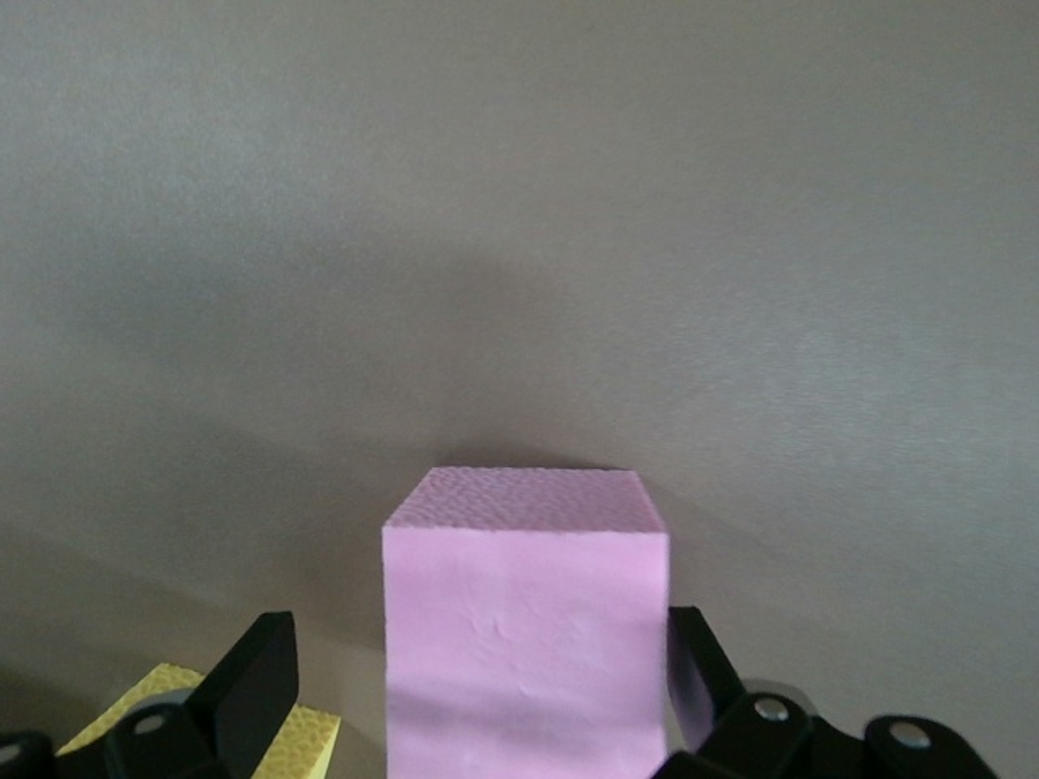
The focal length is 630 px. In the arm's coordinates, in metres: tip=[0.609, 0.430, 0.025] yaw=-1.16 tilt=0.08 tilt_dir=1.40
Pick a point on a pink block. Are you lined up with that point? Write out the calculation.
Pink block: pixel (528, 572)
Where the gripper would land: (482, 620)
Offset right in the picture ≈ 0.014 m
Offset up in the picture ≈ 0.024 m
Picture right, in the arm's axes = (cos(yaw), sin(yaw)) = (cos(-1.16), sin(-1.16)) = (0.399, -0.917)
Picture up, in the arm's axes = (-sin(yaw), cos(yaw)) = (0.917, 0.399)
Move = offset right × picture right + offset up × picture up = 0.014 × (0.399, -0.917) + 0.024 × (0.917, 0.399) = (0.028, -0.003) m
Target = tip + move = (0.609, 0.430) + (0.028, -0.003) = (0.637, 0.427) m
Distance to move = √(0.028² + (-0.003)²) = 0.028 m
Lined up (within 0.02 m)? 0.028 ≥ 0.02, so no
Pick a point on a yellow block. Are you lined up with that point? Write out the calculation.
Yellow block: pixel (301, 747)
Where the gripper would land: (482, 620)
Offset right in the picture ≈ -0.054 m
Offset up in the picture ≈ -0.044 m
Picture right, in the arm's axes = (cos(yaw), sin(yaw)) = (cos(-1.16), sin(-1.16)) = (0.399, -0.917)
Picture up, in the arm's axes = (-sin(yaw), cos(yaw)) = (0.917, 0.399)
Move = offset right × picture right + offset up × picture up = -0.054 × (0.399, -0.917) + (-0.044) × (0.917, 0.399) = (-0.062, 0.032) m
Target = tip + move = (0.609, 0.430) + (-0.062, 0.032) = (0.547, 0.462) m
Distance to move = √((-0.062)² + 0.032²) = 0.070 m
Lined up (within 0.02 m)? 0.070 ≥ 0.02, so no
